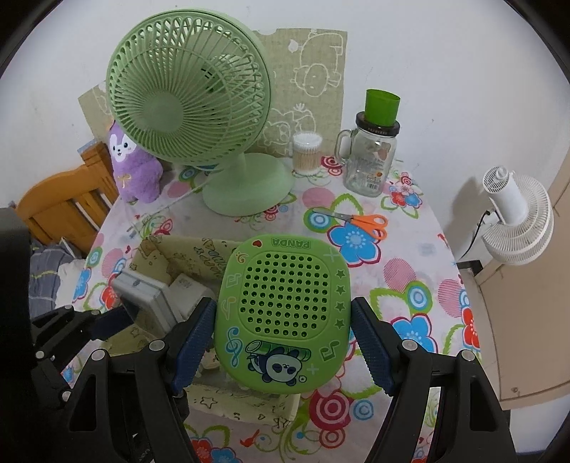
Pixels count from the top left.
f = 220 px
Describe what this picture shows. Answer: A black gripper with red pads holds a round green object with a panda face above an open box on a patterned tablecloth, with a green fan, a jar and scissors behind it.
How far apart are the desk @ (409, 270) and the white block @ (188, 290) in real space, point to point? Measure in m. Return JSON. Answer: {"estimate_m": 0.305}
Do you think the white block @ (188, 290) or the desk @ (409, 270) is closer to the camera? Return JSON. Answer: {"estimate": "white block"}
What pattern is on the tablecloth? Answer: Colourful flowers and dots
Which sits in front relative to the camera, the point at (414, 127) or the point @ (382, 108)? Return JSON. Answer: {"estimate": "point @ (382, 108)"}
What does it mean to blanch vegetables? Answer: Boil briefly, then chill quickly
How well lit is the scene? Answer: The scene is evenly and brightly lit, though the black gripper looks quite dark.
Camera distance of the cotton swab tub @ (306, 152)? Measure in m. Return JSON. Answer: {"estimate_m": 0.374}
